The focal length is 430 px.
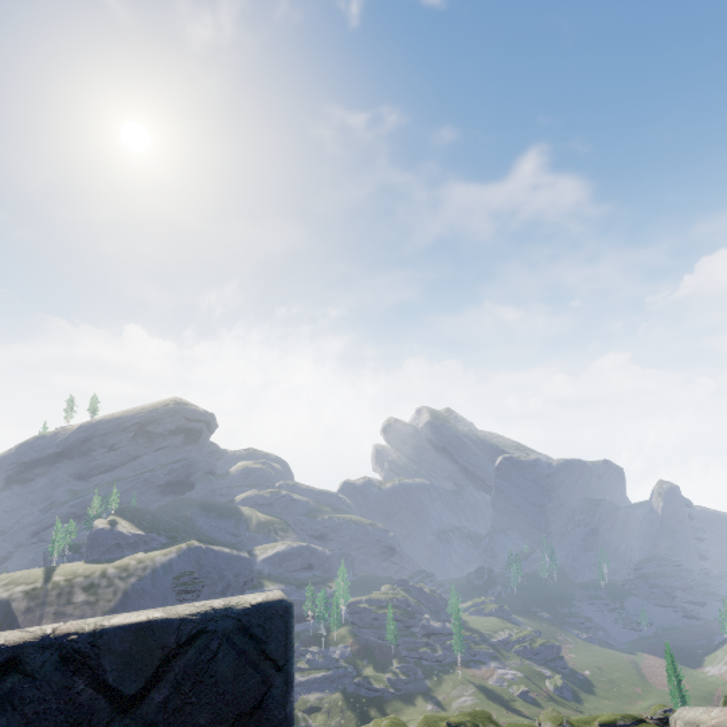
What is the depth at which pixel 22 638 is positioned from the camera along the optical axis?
3.42 feet

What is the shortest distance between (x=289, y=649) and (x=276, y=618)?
107mm

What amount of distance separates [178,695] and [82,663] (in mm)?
246

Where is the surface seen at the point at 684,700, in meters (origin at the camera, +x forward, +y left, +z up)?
(78.78, -59.26, -63.02)

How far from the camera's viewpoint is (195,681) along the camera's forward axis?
113 centimetres

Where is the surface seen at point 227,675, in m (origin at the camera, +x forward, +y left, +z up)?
(1.16, 0.36, -0.85)

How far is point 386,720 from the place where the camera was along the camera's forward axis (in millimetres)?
52024

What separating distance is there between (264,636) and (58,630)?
0.50m

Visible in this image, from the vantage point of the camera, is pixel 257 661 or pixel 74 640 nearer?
pixel 74 640

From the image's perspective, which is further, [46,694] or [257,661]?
[257,661]

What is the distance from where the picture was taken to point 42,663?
1025 millimetres

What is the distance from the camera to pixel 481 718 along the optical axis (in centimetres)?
5194

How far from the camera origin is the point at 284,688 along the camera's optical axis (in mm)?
1209

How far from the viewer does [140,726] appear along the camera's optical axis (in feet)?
3.49

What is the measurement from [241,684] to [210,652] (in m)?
0.12

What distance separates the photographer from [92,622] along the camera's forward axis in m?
1.11

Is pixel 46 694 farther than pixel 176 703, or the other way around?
pixel 176 703

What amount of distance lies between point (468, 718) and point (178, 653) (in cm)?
6650

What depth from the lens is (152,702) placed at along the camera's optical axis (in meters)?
1.09

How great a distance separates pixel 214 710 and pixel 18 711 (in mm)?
434

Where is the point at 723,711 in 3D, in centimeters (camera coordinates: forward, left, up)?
(102, -86, -84)
